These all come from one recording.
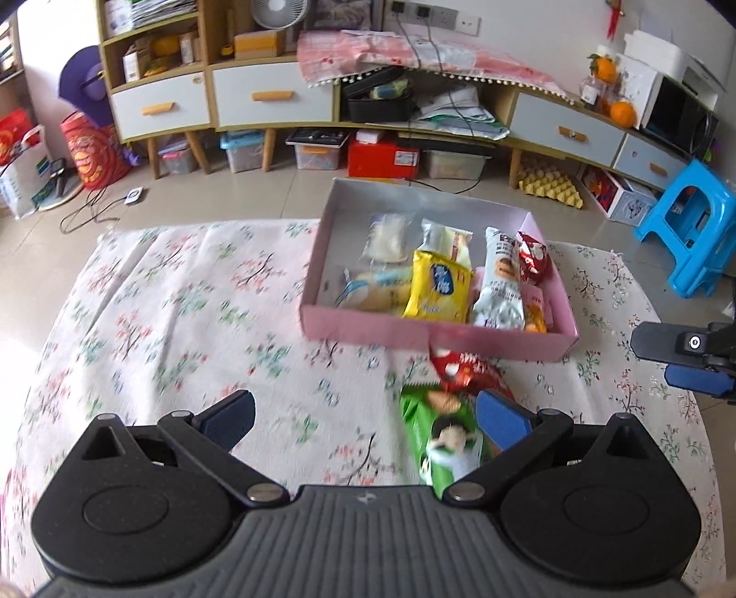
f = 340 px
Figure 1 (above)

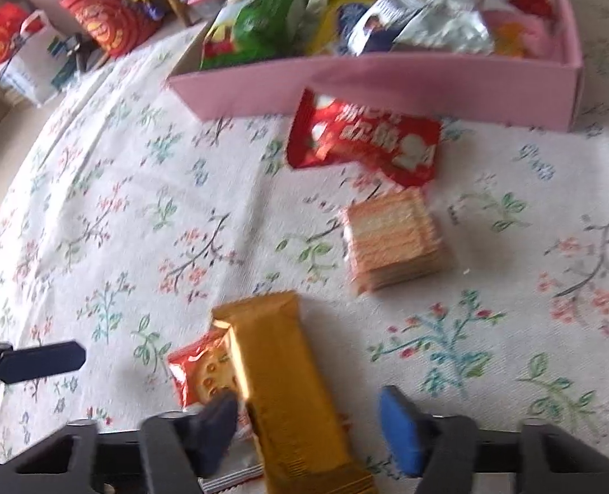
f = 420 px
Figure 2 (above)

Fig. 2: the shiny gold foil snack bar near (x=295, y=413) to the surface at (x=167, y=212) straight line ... 17.2 cm.
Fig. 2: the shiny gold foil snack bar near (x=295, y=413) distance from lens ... 13.3 cm.
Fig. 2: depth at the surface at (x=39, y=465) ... 6.3 cm.
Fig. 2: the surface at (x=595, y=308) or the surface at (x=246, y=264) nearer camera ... The surface at (x=595, y=308).
